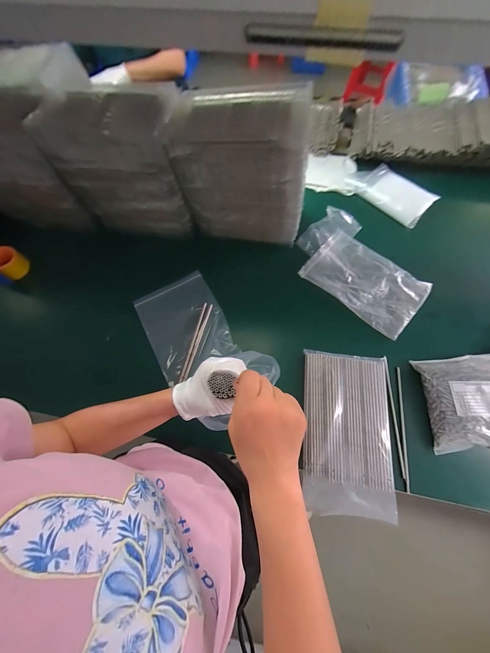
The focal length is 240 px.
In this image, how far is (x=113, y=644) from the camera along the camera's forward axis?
15.0cm

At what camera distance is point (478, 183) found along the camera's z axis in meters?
0.78

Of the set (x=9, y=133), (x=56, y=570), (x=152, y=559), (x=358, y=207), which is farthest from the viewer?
(x=358, y=207)

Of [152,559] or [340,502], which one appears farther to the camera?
[340,502]

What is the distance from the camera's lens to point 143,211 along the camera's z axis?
0.61m

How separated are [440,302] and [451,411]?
0.940 feet

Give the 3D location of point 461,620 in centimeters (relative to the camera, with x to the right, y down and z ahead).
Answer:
(97.5, 132.4, 108.2)

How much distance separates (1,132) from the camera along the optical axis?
0.44 metres

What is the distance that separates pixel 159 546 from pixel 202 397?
0.508 ft

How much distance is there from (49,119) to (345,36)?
0.50 m

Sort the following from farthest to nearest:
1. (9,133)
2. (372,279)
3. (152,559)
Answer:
(372,279)
(9,133)
(152,559)

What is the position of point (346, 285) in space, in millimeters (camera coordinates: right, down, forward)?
(271, -110, 639)

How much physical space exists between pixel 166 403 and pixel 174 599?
7.92 inches

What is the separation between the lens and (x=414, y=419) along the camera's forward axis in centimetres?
52.5

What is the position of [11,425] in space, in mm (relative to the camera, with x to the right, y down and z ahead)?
(-235, 99, 242)

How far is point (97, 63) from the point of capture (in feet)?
2.35

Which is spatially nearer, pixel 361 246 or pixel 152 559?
pixel 152 559

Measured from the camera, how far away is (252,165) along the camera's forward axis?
1.606 ft

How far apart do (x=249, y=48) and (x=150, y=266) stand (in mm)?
627

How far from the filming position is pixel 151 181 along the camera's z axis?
531 millimetres

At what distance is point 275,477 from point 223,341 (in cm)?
39.2

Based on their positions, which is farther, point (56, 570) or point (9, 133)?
point (9, 133)

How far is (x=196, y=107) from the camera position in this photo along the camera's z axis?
481 millimetres
